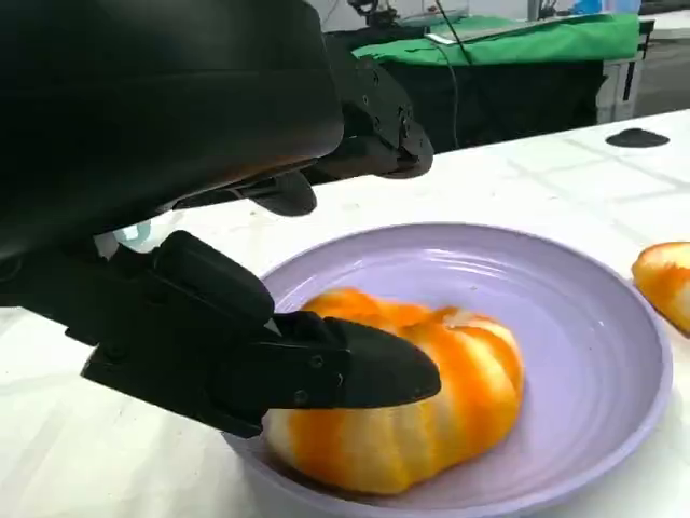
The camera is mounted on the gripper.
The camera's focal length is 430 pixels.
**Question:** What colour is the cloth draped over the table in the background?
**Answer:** The cloth in the background is green.

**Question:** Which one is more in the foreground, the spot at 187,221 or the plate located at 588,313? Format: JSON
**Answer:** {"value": "plate located at 588,313"}

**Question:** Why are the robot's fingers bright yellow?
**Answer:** The robot's fingers aren't yellow; they are black.

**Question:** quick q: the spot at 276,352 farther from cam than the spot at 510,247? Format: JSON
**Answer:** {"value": false}

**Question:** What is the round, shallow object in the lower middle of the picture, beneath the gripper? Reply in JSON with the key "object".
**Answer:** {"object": "plate"}

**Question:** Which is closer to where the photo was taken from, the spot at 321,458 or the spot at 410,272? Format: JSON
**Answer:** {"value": "spot at 321,458"}

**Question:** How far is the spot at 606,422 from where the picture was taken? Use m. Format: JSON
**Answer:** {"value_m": 0.153}

